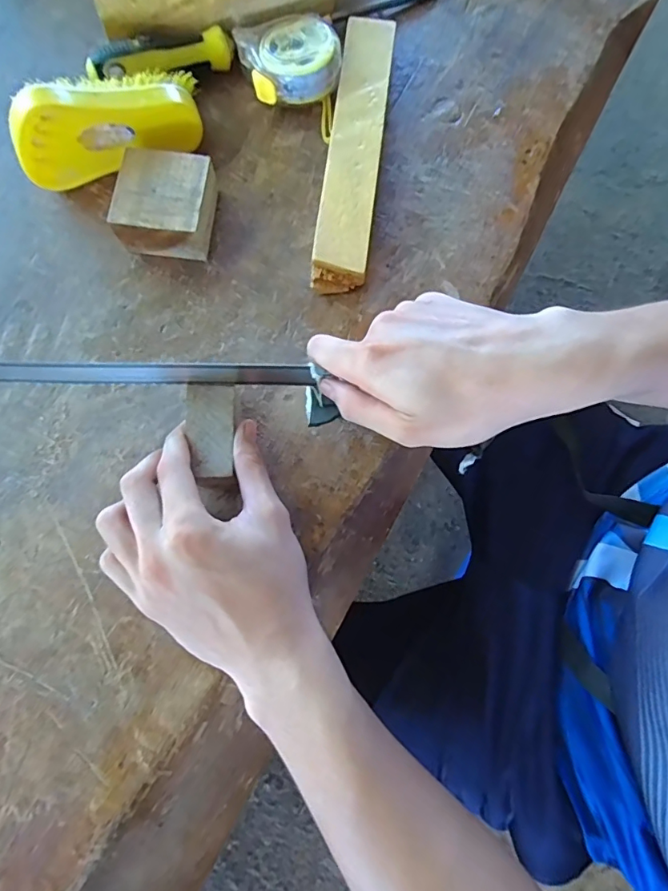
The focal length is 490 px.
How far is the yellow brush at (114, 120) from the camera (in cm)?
34.2
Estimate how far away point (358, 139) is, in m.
0.348
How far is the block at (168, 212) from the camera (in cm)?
34.2
